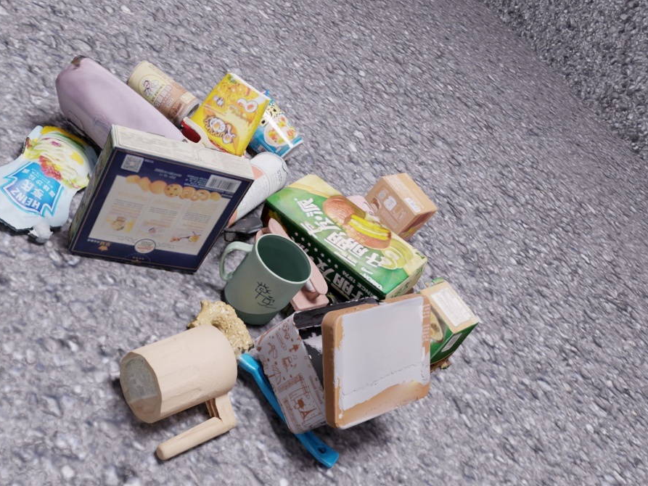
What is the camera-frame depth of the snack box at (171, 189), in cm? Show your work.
Edges: (87, 186), (229, 219)
Physical size across the view ~ 18.2 cm
Apparent size = sqrt((229 - 87)**2 + (219 - 186)**2) = 146 px
Focal length ~ 670 px
Distance from the camera = focal length * physical size / apparent size = 670 * 18.2 / 146 = 83.5 cm
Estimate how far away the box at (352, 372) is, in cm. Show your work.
Edges: (253, 354), (430, 354)
Physical size across the view ~ 21.2 cm
Apparent size = 430 - 253 = 177 px
Distance from the camera = focal length * physical size / apparent size = 670 * 21.2 / 177 = 80.2 cm
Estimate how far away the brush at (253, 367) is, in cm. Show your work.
Edges: (200, 310), (338, 454)
Physical size across the view ~ 24.6 cm
Apparent size = sqrt((338 - 200)**2 + (454 - 310)**2) = 199 px
Distance from the camera = focal length * physical size / apparent size = 670 * 24.6 / 199 = 82.8 cm
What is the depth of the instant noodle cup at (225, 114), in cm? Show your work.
Edges: (251, 86), (211, 143)
Physical size across the view ~ 11.2 cm
Apparent size = sqrt((251 - 211)**2 + (143 - 86)**2) = 70 px
Distance from the camera = focal length * physical size / apparent size = 670 * 11.2 / 70 = 107.2 cm
